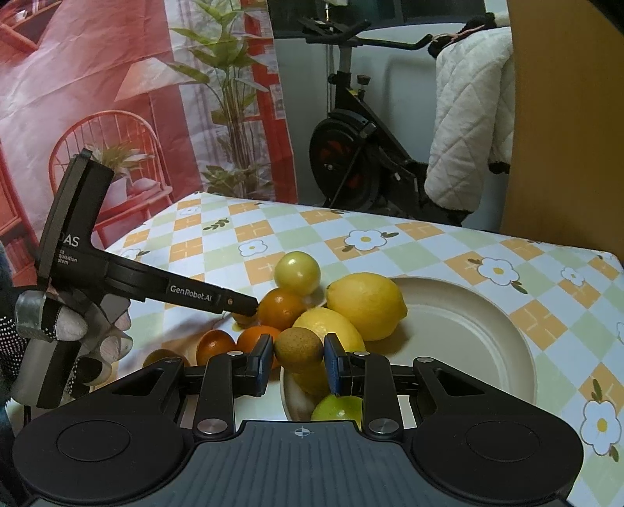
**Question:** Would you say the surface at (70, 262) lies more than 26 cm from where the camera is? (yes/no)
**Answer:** No.

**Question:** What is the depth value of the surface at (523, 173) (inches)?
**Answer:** The range from the camera to the surface at (523, 173) is 15.2 in.

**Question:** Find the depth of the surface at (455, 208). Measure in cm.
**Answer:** The surface at (455, 208) sits 66.9 cm from the camera.

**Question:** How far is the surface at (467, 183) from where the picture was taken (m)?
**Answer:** The distance between the lens and the surface at (467, 183) is 0.606 m.

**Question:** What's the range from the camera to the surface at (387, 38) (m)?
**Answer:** In camera coordinates, the surface at (387, 38) has a depth of 0.937 m.

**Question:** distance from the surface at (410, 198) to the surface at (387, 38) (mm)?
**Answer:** Measured in 3D, the distance from the surface at (410, 198) to the surface at (387, 38) is 772 mm.

